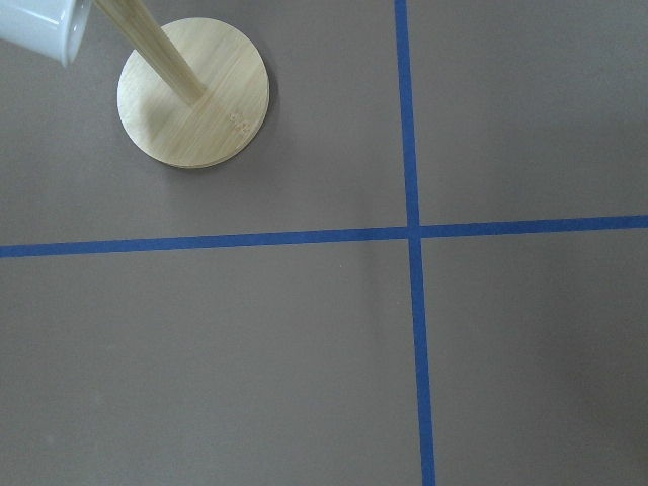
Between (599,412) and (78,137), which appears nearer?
(599,412)

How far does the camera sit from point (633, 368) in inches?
14.05

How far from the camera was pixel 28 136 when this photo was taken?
0.407 m

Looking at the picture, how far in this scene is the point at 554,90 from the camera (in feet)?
1.243

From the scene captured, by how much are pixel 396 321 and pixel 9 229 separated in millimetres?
335

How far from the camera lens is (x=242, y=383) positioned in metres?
0.376

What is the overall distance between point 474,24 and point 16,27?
1.072ft

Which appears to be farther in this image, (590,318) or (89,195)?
(89,195)

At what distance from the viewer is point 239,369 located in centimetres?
37.7

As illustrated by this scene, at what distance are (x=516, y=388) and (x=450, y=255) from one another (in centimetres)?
11.3

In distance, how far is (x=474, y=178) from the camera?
0.377m

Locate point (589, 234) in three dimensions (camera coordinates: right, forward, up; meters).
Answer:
(0.207, 0.367, 0.009)

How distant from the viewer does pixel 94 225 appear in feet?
1.299

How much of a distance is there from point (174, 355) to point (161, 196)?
0.432ft

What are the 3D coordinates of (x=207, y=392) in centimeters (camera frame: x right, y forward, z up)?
(-9.4, 37.8, -11.8)

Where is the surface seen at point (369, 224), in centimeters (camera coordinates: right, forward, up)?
(3.6, 38.0, 1.7)

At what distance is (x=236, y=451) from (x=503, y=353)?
0.731 ft

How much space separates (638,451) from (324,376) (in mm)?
243

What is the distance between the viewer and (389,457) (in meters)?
0.364

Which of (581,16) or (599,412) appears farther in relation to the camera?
(581,16)

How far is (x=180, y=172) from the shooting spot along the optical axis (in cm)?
39.5
